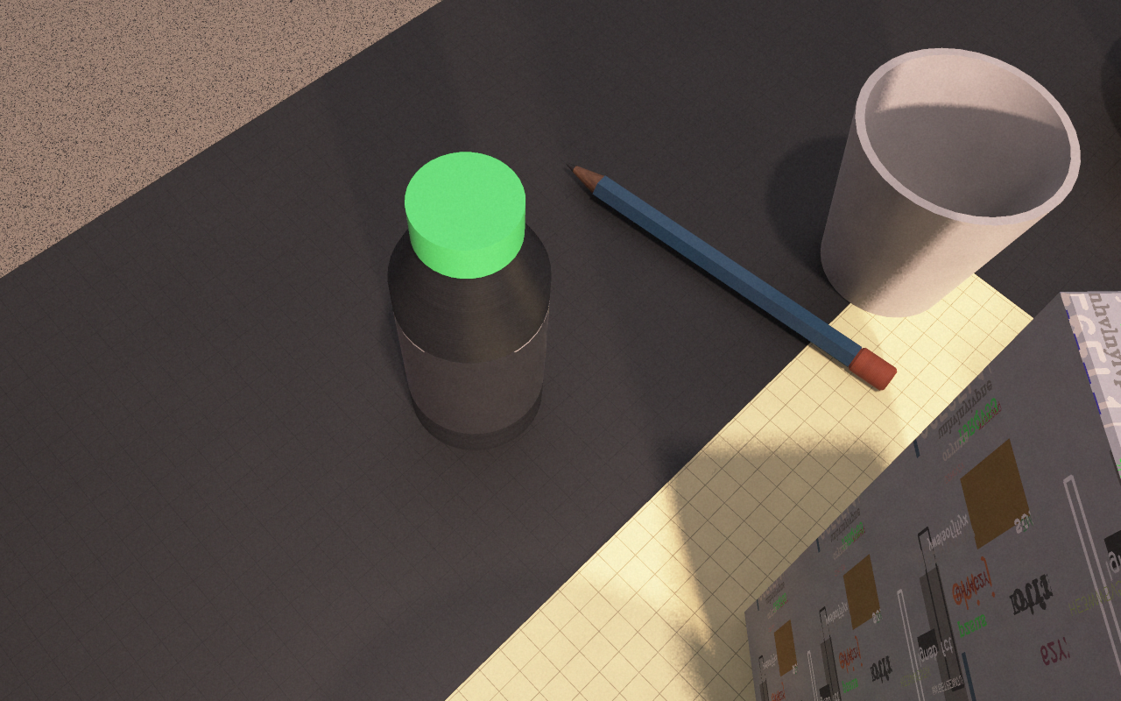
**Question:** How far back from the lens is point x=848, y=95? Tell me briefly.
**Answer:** It's about 412 millimetres away.

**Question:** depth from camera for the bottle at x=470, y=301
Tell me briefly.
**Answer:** The camera is 253 millimetres from the bottle at x=470, y=301.

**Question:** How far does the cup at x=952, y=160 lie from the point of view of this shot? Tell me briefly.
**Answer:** Somewhere near 353 millimetres.

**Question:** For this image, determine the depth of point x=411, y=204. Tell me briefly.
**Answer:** Around 240 millimetres.

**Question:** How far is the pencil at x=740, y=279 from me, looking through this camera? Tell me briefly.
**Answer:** It's 355 millimetres away.

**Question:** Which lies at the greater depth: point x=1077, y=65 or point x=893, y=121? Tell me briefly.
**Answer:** That's point x=1077, y=65.

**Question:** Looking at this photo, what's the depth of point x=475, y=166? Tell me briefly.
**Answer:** Estimated at 247 millimetres.

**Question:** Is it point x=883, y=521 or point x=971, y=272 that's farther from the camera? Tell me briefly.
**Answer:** That's point x=971, y=272.

